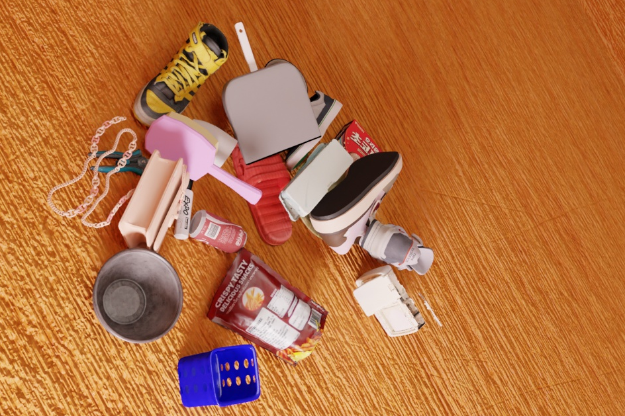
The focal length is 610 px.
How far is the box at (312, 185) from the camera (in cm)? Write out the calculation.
Edges: (343, 146), (286, 210)
Actual span across the view ≈ 17.1 cm
Span in the image = √((343 - 286)² + (210 - 146)²) = 86 px
Distance = focal length · actual span / span in the image = 610 · 17.1 / 86 = 121.3 cm
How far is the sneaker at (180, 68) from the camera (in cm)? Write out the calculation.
Edges: (221, 31), (142, 124)
Actual span across the view ≈ 22.5 cm
Span in the image = √((221 - 142)² + (124 - 31)²) = 122 px
Distance = focal length · actual span / span in the image = 610 · 22.5 / 122 = 112.5 cm
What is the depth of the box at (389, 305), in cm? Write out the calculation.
Edges: (366, 272), (408, 334)
Actual span across the view ≈ 14.9 cm
Span in the image = √((408 - 366)² + (334 - 272)²) = 75 px
Distance = focal length · actual span / span in the image = 610 · 14.9 / 75 = 121.2 cm
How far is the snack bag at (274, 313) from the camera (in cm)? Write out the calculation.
Edges: (221, 281), (321, 337)
Actual span across the view ≈ 20.3 cm
Span in the image = √((321 - 221)² + (337 - 281)²) = 115 px
Distance = focal length · actual span / span in the image = 610 · 20.3 / 115 = 107.7 cm
